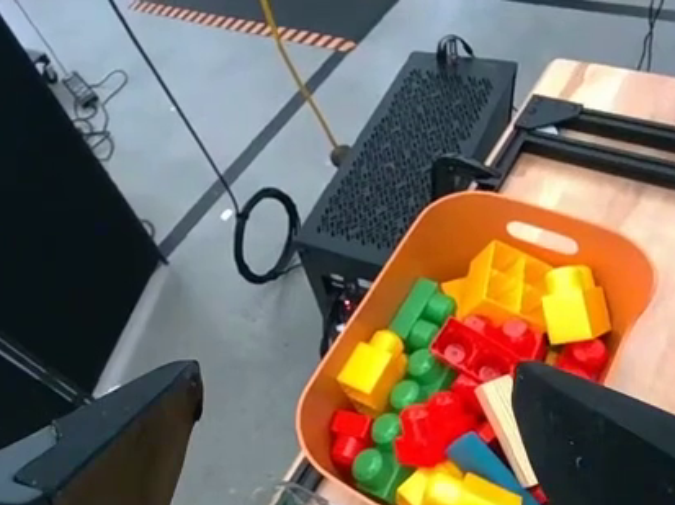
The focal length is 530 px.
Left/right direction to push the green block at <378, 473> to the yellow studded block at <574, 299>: right.
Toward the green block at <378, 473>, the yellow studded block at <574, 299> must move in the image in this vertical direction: down.
